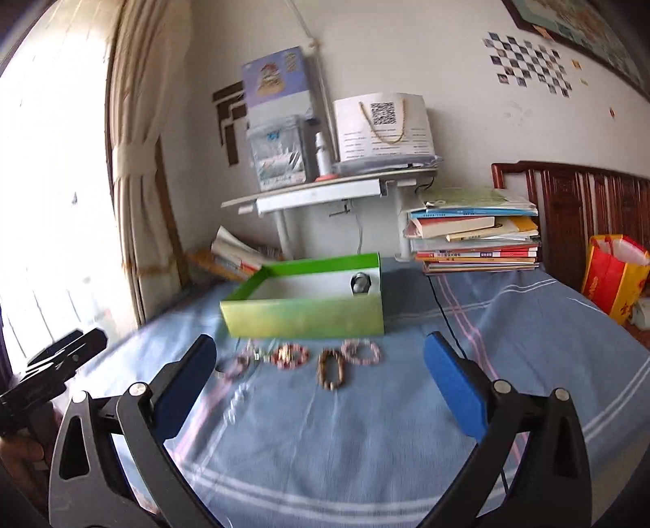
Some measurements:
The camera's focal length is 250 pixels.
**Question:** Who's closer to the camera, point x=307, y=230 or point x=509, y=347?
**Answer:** point x=509, y=347

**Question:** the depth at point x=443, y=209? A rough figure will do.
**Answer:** 449 mm

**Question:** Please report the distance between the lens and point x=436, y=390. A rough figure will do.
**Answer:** 236 mm

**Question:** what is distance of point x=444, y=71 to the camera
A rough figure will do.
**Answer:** 530 mm

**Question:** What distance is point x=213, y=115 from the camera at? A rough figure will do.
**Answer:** 707 mm

